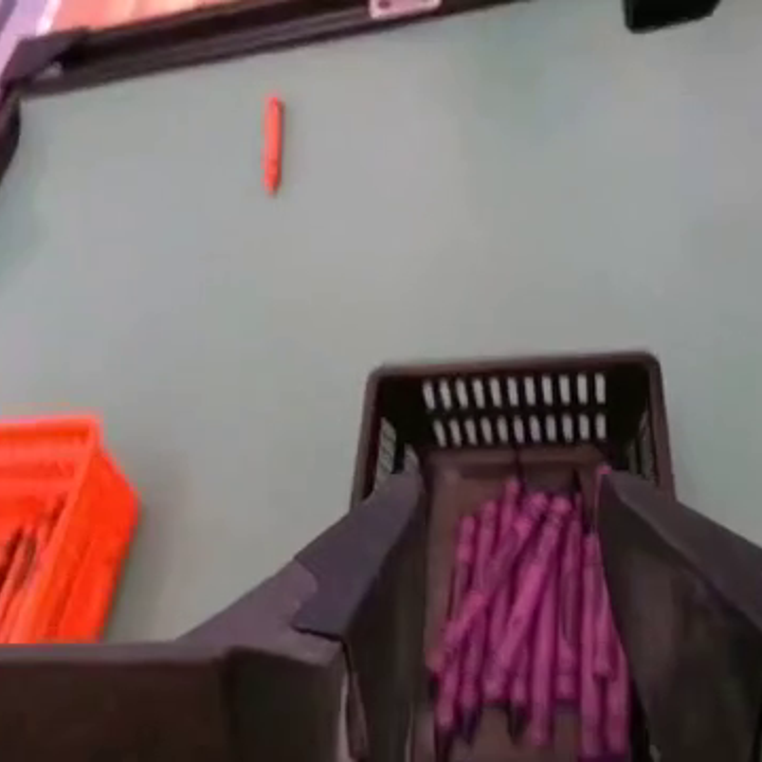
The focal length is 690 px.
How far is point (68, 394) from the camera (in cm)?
37.4
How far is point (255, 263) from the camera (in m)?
0.407
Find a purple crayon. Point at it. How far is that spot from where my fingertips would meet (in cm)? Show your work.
Where the fingertips would meet: at (512, 506), depth ~ 11.0 cm
Purple crayon: at (542, 553), depth ~ 26.3 cm
Forward = object depth - fingertip depth = 26.3 - 11.0 = 15.3 cm
Right of the fingertips ~ 2.6 cm
Down from the fingertips ~ 4.5 cm
Total distance = sqrt(forward**2 + right**2 + down**2) = sqrt(15.3**2 + 2.6**2 + 4.5**2) = 16.2 cm
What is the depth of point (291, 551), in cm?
30.1
